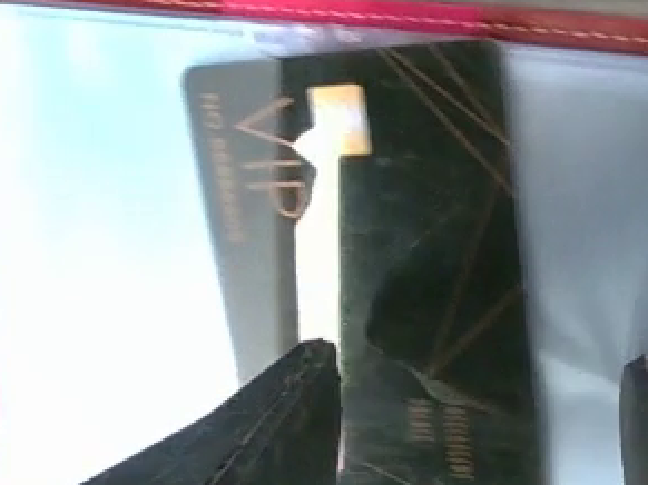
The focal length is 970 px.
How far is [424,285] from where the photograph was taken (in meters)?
0.157

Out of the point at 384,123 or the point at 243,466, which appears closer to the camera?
the point at 243,466

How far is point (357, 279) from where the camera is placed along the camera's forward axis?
0.531ft

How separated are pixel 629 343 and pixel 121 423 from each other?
9.8cm

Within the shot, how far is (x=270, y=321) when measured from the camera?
17.1 cm

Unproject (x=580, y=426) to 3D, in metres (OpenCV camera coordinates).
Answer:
(0.042, 0.030, 0.154)

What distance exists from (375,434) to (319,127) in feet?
0.173

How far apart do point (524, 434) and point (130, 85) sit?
0.292 feet

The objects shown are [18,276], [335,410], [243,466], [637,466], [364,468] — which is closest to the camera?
[243,466]

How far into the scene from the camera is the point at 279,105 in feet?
0.528

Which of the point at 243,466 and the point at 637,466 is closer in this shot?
the point at 243,466

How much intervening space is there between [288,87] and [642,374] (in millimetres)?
73

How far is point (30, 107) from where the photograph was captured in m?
0.181

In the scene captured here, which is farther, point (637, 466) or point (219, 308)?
point (219, 308)

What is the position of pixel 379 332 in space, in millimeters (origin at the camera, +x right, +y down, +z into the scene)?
(10, 15, 162)

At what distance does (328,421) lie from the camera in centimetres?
14.0

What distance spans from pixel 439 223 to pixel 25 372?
0.091 meters

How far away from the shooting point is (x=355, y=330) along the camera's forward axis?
164 mm

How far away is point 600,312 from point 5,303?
0.369 ft

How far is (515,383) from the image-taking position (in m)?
0.155

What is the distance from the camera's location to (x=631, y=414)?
12.9 centimetres

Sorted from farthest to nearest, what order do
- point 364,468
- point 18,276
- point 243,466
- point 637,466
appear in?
point 18,276
point 364,468
point 637,466
point 243,466

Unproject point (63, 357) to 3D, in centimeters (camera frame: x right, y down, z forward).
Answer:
(-4.8, 2.2, 19.3)
